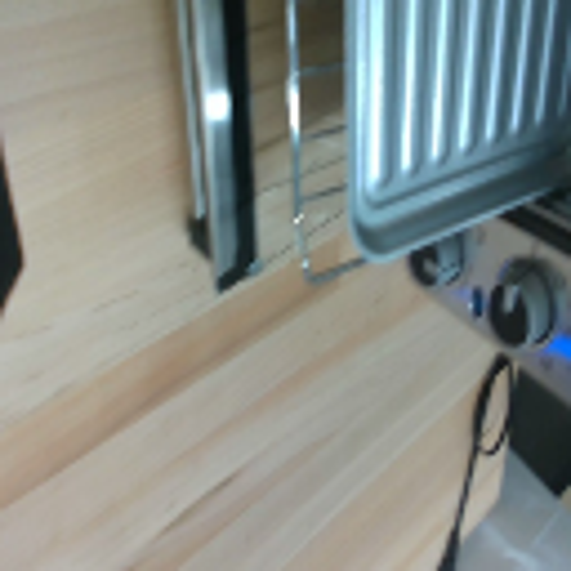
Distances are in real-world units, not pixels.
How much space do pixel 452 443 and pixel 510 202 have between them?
1.183 ft

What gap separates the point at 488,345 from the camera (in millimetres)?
621

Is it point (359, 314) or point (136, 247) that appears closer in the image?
point (136, 247)

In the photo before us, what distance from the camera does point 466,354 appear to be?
0.596 meters

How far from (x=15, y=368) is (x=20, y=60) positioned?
0.116 meters

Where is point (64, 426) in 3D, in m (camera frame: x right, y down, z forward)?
(-0.125, 0.060, 0.313)

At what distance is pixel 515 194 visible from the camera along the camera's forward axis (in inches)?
13.13

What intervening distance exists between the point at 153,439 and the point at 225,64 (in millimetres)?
188

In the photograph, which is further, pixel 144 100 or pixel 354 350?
pixel 354 350

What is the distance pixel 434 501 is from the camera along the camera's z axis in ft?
2.139

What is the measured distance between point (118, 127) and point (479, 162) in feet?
0.683

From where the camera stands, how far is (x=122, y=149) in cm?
28.9

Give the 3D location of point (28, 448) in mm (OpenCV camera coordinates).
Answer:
(-141, 67, 304)

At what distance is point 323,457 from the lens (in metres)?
0.482

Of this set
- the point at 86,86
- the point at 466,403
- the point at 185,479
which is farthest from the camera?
the point at 466,403

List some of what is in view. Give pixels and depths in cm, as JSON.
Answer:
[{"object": "dark bar", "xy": [211, 136], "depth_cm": 27.2}, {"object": "door", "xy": [448, 113], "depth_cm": 31.4}]

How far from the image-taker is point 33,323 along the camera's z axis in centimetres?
28.5

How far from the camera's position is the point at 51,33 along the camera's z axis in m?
0.253
